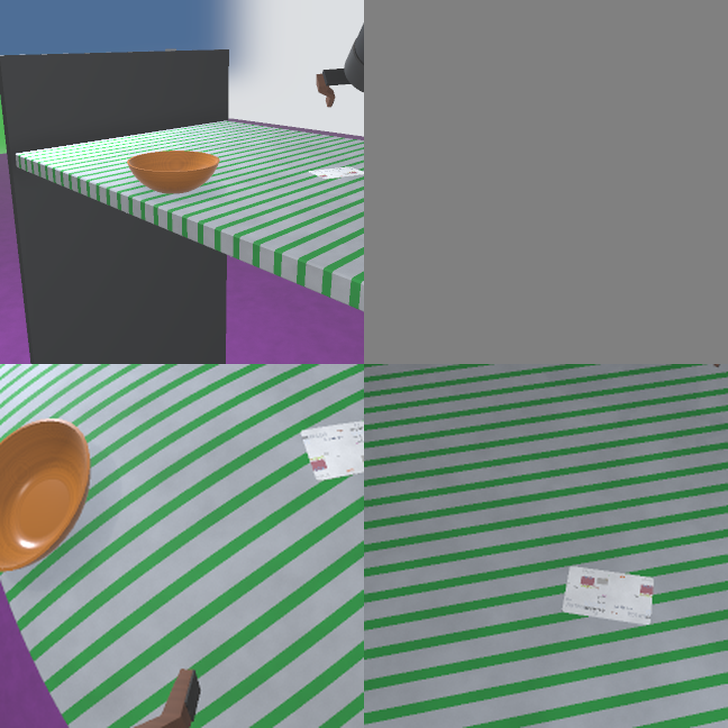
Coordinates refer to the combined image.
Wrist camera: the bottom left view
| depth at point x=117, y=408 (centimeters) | 37 |
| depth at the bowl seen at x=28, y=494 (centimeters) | 35 |
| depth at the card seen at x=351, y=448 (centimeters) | 29 |
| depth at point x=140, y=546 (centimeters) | 31 |
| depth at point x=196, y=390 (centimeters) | 35 |
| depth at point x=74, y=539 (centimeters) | 33 |
